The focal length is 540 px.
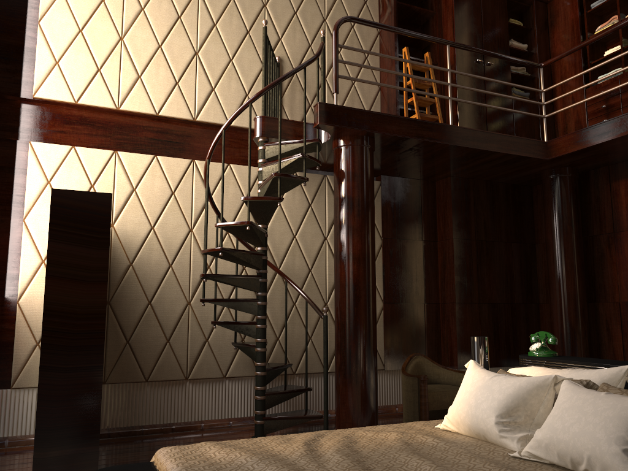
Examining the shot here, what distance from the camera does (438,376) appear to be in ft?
15.0

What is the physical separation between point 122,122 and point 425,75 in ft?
9.13

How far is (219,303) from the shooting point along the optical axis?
13.0 feet

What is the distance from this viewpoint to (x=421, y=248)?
5.30 m

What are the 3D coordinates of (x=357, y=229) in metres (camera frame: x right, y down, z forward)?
(0.32, -0.04, 3.96)

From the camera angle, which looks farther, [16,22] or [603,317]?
[603,317]

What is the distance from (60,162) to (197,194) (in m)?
1.04

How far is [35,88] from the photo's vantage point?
405 cm

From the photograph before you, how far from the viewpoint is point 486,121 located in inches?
209

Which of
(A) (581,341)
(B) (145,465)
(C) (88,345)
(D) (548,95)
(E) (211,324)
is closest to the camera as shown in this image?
(B) (145,465)

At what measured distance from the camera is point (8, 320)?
12.5 feet

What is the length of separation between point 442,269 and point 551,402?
329cm

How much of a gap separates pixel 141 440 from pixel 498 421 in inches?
108

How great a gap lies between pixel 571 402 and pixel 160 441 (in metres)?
2.91

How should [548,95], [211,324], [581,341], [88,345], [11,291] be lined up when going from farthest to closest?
[548,95] > [581,341] > [211,324] > [11,291] > [88,345]

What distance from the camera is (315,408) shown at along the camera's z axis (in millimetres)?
4656

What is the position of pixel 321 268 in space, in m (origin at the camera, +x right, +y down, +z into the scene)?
(0.06, 0.30, 4.84)

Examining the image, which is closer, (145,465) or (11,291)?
(145,465)

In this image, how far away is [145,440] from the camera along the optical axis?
385 cm

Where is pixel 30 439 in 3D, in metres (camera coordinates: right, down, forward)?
(-1.93, 1.39, 3.71)

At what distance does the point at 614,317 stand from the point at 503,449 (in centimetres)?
337

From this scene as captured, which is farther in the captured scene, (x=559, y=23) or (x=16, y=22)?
(x=559, y=23)

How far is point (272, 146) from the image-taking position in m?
4.11
